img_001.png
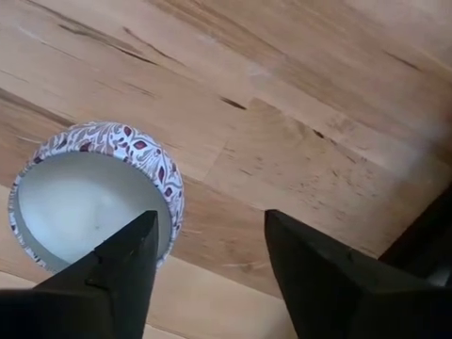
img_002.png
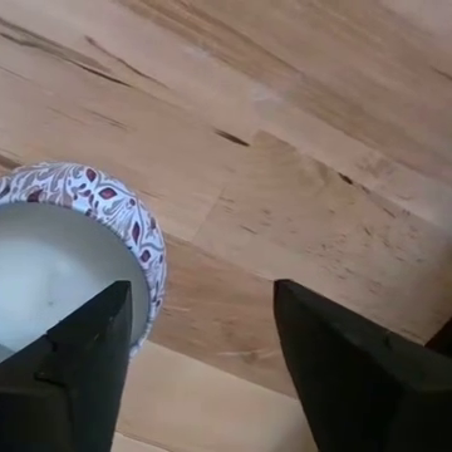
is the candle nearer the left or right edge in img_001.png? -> left
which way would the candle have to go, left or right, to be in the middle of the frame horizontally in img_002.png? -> right
